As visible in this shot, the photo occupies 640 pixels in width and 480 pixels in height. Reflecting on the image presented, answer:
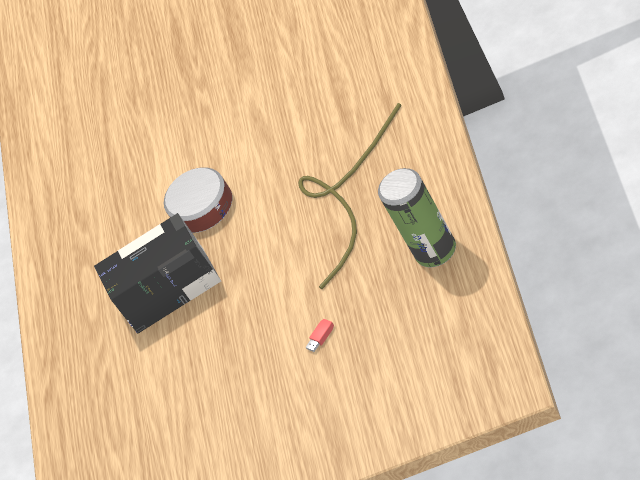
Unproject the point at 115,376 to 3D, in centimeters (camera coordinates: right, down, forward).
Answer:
(-25.3, 16.9, 255.8)

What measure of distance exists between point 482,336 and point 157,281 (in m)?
0.423

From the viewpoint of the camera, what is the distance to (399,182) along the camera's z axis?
7.829 feet

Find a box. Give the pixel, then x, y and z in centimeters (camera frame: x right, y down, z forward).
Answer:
(157,273), at (-19.9, 4.1, 253.2)

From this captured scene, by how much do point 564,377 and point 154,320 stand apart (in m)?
0.759

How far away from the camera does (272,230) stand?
102.52 inches

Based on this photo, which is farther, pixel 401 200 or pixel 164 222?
pixel 164 222

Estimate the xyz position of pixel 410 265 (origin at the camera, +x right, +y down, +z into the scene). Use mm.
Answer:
(109, 31, 2485)

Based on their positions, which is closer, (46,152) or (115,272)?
(115,272)

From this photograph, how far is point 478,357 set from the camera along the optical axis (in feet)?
7.760

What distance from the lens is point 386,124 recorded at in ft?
8.632

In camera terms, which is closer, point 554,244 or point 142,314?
point 142,314

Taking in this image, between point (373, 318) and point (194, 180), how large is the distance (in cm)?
34.6

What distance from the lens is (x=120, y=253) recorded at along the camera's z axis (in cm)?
257.0

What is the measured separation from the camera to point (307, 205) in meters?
2.607

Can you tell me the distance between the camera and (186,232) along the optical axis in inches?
100.34

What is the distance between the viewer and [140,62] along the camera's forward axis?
2889mm

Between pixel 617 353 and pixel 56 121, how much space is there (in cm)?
89.2
